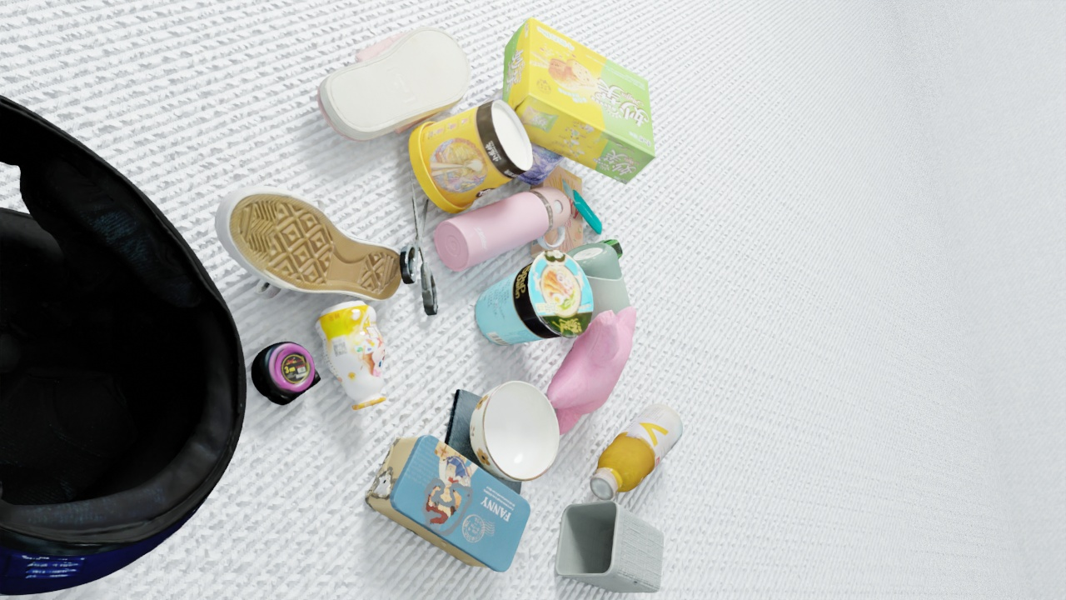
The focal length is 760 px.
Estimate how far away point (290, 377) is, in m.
0.72
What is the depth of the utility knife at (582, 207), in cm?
111.3
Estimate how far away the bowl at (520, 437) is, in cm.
88.5
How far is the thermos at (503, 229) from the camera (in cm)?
99.2
